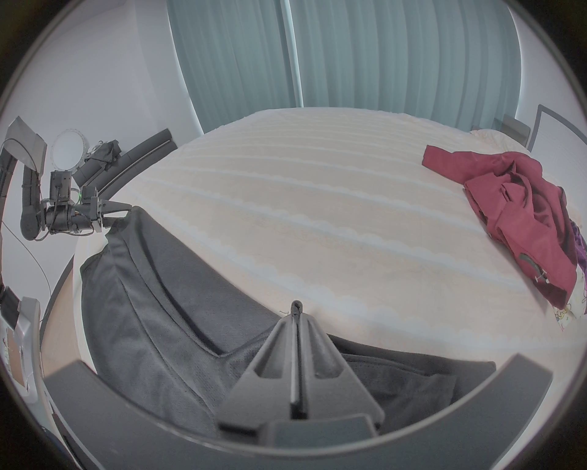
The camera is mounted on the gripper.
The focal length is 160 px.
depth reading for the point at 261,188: 25.4 centimetres
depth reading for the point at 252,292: 14.3 centimetres
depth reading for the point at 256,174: 29.0 centimetres
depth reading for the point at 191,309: 11.7 centimetres
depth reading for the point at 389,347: 9.5 centimetres
